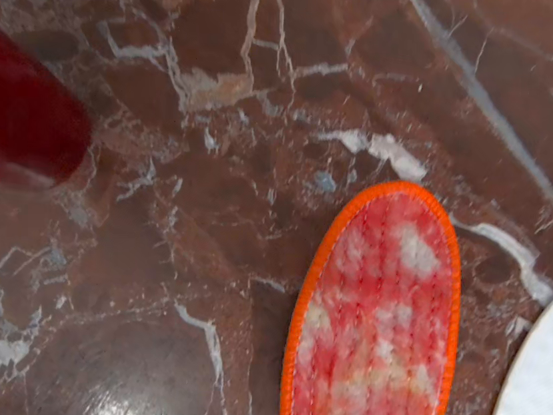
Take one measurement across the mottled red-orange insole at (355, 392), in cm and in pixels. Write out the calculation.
Real size ≈ 7.0 cm
Edges: (282, 385), (445, 401)
Size in pixels = √((445 − 282)² + (401 − 385)²) = 164 px
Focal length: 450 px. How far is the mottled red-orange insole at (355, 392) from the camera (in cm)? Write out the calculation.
Distance from the camera = focal length × real size / size in pixels = 450 × 7.0 / 164 = 19.2 cm
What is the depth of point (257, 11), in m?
0.216
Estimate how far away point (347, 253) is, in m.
0.195
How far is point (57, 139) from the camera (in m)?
0.177
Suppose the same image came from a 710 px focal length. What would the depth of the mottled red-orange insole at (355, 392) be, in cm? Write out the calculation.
Distance from the camera = focal length × real size / size in pixels = 710 × 7.0 / 164 = 30.3 cm
